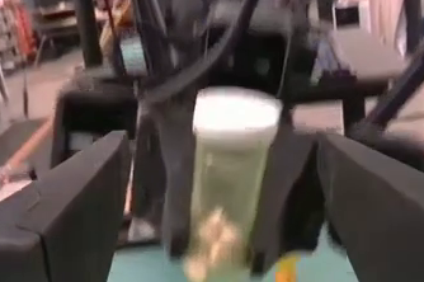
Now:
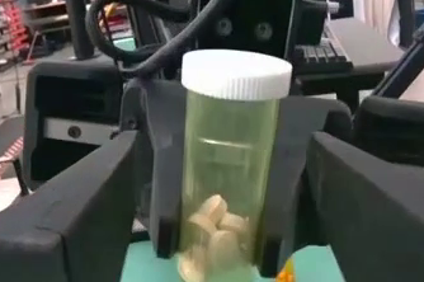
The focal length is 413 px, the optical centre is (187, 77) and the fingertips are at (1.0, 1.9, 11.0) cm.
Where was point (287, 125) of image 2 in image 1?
[277, 153]
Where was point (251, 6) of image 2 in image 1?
[252, 46]
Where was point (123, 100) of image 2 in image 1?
[139, 126]
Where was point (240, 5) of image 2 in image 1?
[242, 46]
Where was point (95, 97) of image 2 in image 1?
[114, 117]
